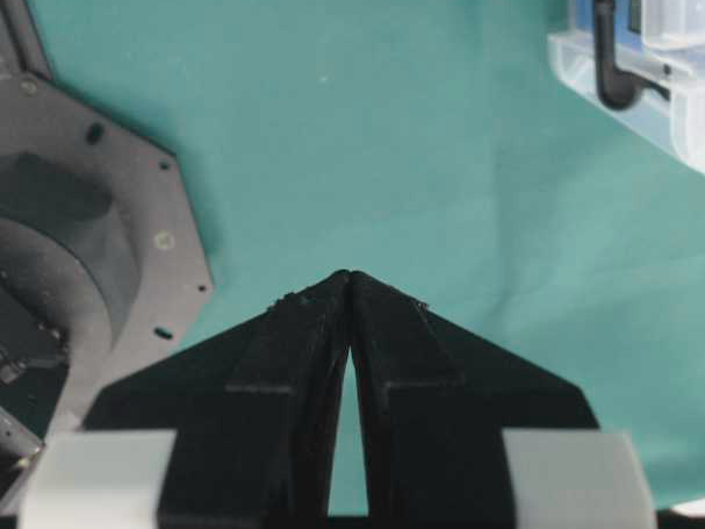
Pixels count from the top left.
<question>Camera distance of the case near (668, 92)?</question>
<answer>Depth: 31.5 cm.</answer>
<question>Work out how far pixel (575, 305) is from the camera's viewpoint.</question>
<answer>About 50.8 cm from the camera.</answer>
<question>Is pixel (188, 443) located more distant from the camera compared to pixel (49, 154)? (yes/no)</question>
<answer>no</answer>
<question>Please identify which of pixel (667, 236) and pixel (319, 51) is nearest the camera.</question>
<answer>Pixel (319, 51) is the nearer one.</answer>
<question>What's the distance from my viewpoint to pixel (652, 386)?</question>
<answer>54.8 cm from the camera.</answer>
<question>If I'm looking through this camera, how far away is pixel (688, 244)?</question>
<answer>I'd say 49.8 cm.</answer>
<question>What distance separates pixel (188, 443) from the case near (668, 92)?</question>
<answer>About 29.3 cm, straight-line.</answer>
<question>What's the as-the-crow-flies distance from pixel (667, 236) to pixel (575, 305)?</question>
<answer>Around 7.5 cm, point to point.</answer>
